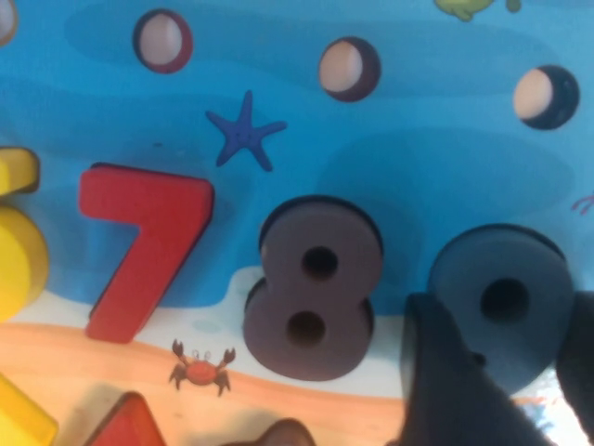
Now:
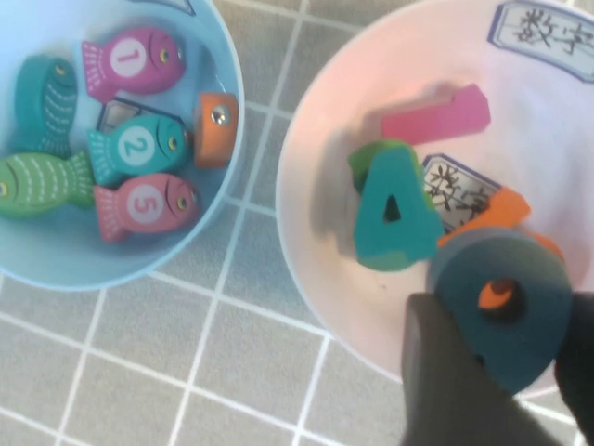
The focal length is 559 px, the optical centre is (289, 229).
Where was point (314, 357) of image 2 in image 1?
out of view
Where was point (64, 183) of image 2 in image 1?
out of view
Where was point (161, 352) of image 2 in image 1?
out of view
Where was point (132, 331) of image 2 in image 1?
out of view
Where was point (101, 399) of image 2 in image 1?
out of view
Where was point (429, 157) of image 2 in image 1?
out of view
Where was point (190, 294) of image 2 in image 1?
out of view
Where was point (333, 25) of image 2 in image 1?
out of view
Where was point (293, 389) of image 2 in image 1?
out of view
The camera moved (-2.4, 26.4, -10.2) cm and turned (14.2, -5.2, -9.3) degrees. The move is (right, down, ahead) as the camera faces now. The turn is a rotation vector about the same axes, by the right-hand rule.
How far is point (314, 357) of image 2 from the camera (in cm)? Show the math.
Match in image 1: out of view, so can't triangulate
Depth by eye ≈ 22.4 cm
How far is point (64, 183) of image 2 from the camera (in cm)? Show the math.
Match in image 1: out of view, so can't triangulate
Depth by eye ≈ 22.3 cm
